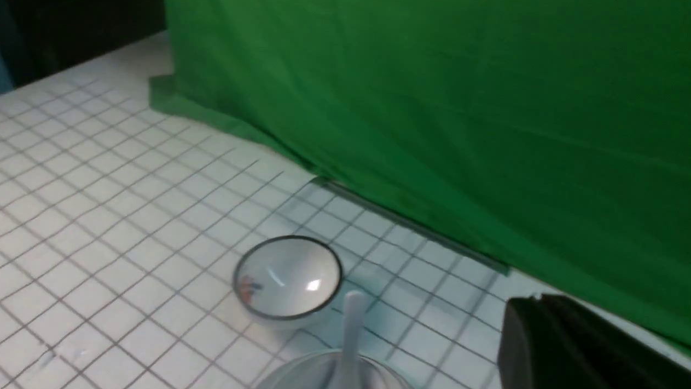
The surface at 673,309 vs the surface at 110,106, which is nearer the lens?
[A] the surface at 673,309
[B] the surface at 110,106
[A]
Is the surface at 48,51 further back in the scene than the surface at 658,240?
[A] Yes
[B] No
[A]
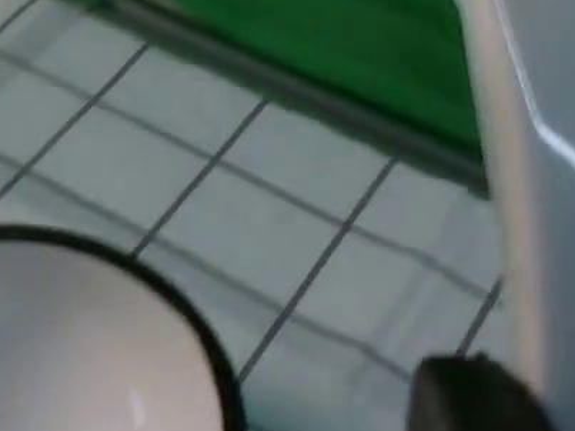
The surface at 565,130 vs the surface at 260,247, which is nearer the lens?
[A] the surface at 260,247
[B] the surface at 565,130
[B]
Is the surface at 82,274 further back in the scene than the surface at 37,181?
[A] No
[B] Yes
[A]
